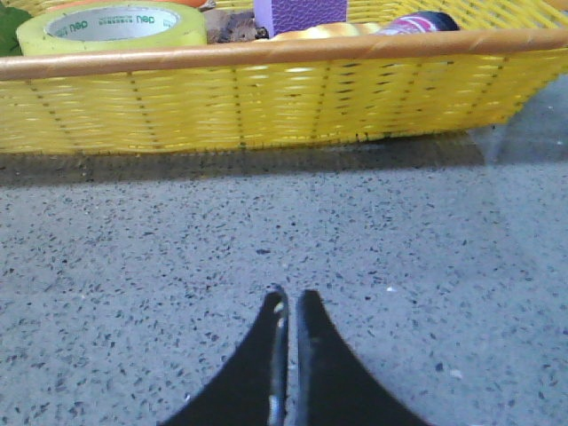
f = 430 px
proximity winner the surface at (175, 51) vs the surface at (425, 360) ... The surface at (425, 360)
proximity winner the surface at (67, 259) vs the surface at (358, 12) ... The surface at (67, 259)
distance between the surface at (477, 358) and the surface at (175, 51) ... 16.6 cm
